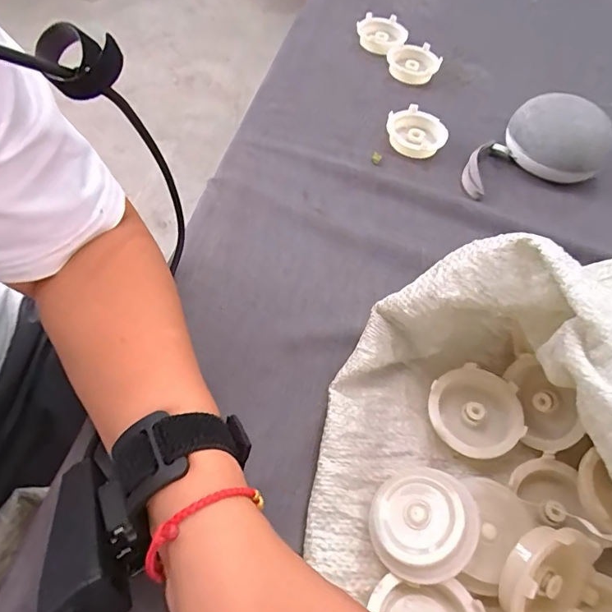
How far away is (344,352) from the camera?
323mm

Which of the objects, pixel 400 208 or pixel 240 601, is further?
pixel 400 208

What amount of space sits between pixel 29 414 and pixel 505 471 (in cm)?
38.2

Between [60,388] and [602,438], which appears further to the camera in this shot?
[60,388]

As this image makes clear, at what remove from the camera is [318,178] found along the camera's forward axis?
415 mm

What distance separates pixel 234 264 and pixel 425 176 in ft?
0.69

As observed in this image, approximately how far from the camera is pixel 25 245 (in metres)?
0.24

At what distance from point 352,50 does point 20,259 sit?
0.46 metres

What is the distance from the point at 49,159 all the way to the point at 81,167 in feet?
0.06

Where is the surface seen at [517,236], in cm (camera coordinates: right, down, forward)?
(10.1, -3.3, 21.8)

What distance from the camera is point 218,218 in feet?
1.25

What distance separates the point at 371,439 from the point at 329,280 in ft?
0.42

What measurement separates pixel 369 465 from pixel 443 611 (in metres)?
0.08

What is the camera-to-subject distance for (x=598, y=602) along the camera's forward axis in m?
0.23

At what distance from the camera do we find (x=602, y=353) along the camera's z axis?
0.19 meters

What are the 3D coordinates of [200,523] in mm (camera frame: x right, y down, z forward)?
(-39, 81, 174)

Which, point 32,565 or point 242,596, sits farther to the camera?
point 32,565

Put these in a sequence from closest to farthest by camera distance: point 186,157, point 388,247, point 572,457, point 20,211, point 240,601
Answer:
point 240,601
point 20,211
point 572,457
point 388,247
point 186,157

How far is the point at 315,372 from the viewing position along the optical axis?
12.22 inches

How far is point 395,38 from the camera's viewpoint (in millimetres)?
551

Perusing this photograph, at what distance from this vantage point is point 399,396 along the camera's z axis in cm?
29.6

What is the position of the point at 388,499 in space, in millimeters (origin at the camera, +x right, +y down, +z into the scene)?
(47, 109, 258)

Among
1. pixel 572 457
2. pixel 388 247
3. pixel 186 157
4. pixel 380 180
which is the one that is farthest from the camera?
pixel 186 157
